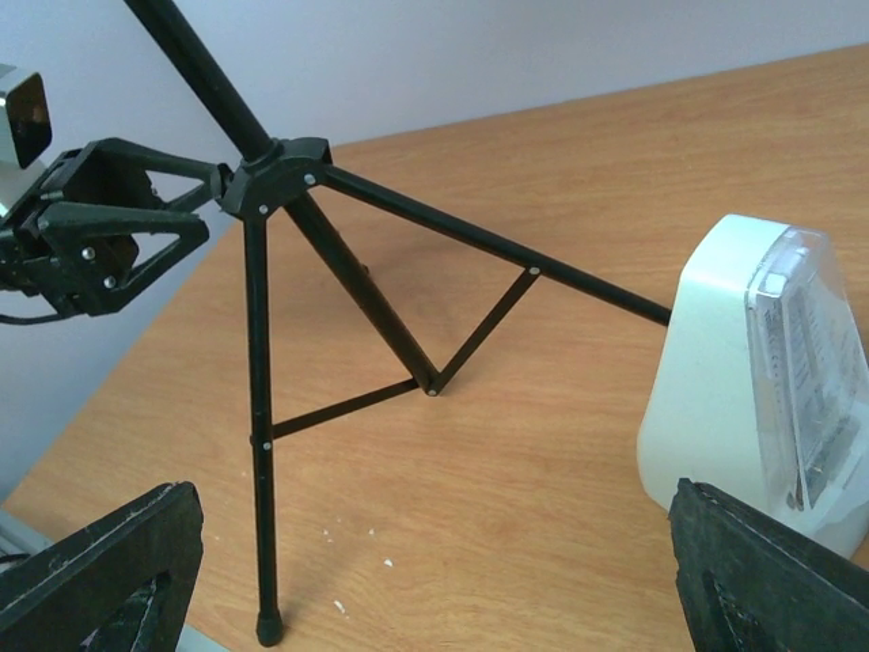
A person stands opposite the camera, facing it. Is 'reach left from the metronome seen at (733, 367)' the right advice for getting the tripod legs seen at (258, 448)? No
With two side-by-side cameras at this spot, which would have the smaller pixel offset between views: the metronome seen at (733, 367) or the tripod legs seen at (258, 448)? The tripod legs
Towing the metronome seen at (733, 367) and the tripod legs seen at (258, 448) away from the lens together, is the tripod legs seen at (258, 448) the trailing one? No
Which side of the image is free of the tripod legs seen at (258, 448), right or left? Right
